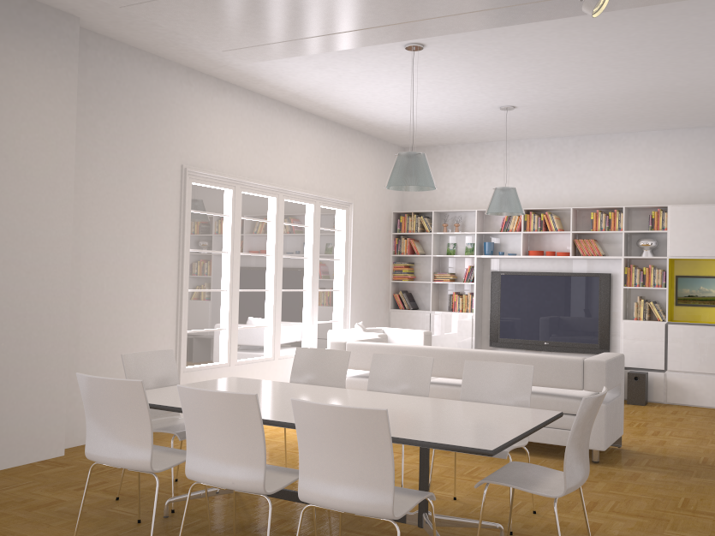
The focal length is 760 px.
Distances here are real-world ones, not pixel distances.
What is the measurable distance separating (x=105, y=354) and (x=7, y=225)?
1.54m

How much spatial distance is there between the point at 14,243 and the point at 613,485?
186 inches

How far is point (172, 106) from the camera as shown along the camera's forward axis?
729 centimetres

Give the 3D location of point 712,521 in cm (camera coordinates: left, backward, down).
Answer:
(-221, -474, 158)

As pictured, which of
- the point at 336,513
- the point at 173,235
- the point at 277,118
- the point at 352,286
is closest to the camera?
the point at 336,513

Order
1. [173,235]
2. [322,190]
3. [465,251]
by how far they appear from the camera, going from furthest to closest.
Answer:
[465,251] > [322,190] > [173,235]

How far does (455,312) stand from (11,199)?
669 centimetres

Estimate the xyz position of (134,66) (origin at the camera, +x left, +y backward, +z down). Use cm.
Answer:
(202, -686, -182)

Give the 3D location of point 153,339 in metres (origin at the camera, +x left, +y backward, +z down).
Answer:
(1.91, -7.13, 0.67)

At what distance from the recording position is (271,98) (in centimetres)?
868

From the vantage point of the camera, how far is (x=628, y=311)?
995 centimetres

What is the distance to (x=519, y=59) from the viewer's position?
691 cm

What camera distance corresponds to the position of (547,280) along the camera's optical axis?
10.4 metres

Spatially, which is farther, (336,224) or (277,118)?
(336,224)

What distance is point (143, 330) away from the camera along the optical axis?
701 centimetres

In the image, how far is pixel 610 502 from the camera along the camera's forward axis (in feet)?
16.7

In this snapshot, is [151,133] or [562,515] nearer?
[562,515]

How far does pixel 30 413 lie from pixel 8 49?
2711 millimetres

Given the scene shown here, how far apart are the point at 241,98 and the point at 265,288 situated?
2144 millimetres

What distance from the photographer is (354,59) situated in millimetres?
7057

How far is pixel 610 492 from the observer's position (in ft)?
17.5

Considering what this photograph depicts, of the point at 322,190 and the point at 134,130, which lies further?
the point at 322,190

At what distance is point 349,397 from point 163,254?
323 cm
